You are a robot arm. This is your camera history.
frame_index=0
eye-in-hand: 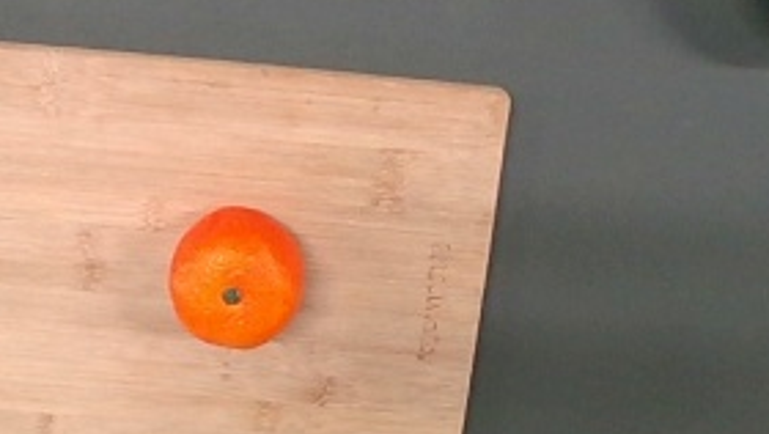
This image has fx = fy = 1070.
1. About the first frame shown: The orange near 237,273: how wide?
Approximately 2.6 in.
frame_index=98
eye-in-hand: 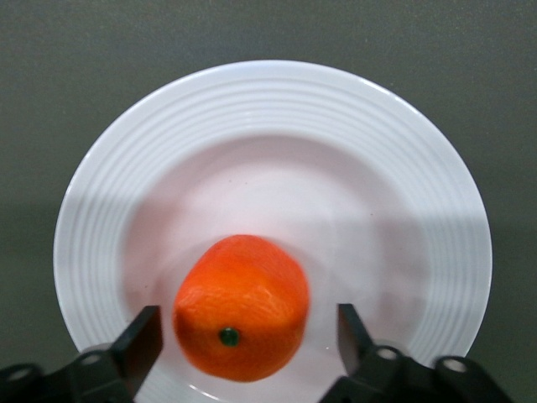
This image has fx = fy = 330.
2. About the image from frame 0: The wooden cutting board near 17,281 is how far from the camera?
Approximately 22.8 in.
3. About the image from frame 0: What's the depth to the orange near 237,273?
20.4 in.
